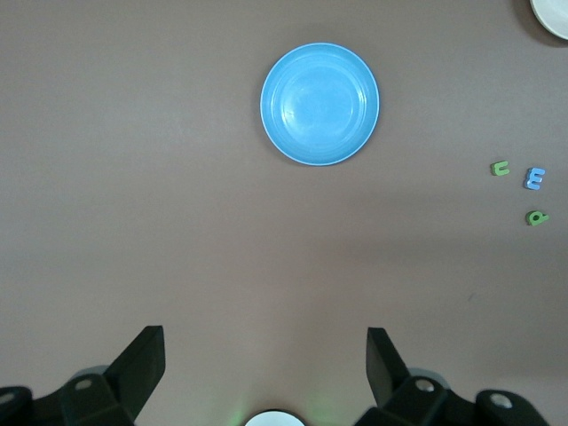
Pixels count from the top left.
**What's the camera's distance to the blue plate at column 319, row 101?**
About 0.60 m.

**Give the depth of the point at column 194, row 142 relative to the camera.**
About 0.62 m.

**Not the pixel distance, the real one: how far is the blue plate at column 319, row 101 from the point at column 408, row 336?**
About 0.48 m.

